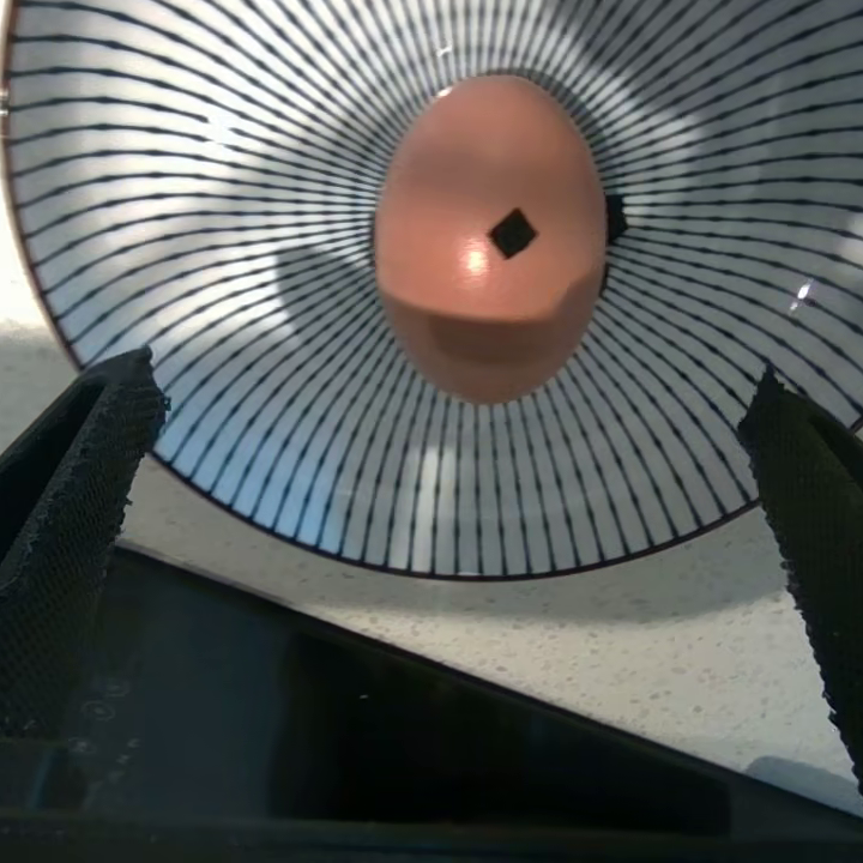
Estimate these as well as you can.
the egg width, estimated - 1.6 inches
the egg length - 2.3 inches
